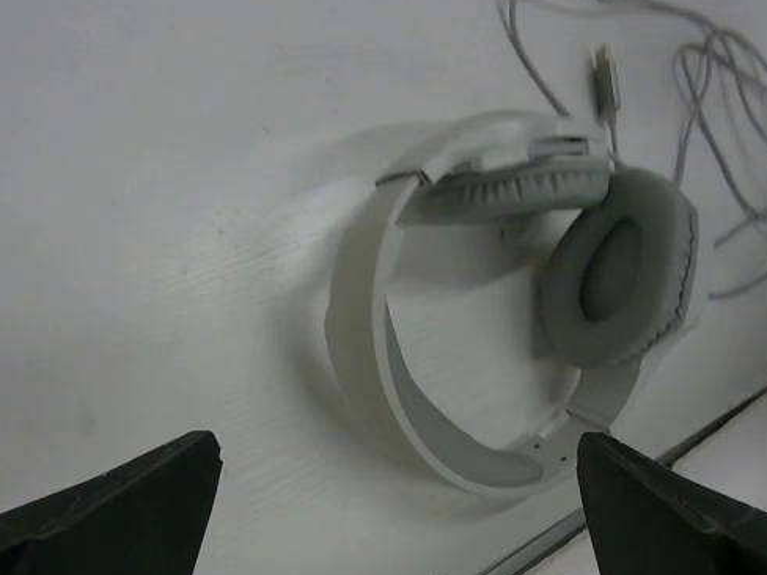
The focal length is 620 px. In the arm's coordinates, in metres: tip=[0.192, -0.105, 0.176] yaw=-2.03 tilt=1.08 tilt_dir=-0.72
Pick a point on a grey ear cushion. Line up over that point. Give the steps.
Grey ear cushion: at (599, 329)
Going straight down, the gripper lands at: (268, 453)
Gap right in the image ≈ 0.173 m
Gap up in the image ≈ 0.069 m
Image right, in the arm's axes = (cos(yaw), sin(yaw)) = (cos(-2.03), sin(-2.03)) = (-0.443, -0.896)
Image up, in the arm's axes = (-sin(yaw), cos(yaw)) = (0.896, -0.443)
Move = gap right × image right + gap up × image up = 0.173 × (-0.443, -0.896) + 0.069 × (0.896, -0.443) = (-0.015, -0.186) m
New position = tip + move = (0.192, -0.105) + (-0.015, -0.186) = (0.177, -0.291) m
Distance to move = √((-0.015)² + (-0.186)²) = 0.187 m
Already lined up (within 0.02 m)? 0.187 ≥ 0.02, so no
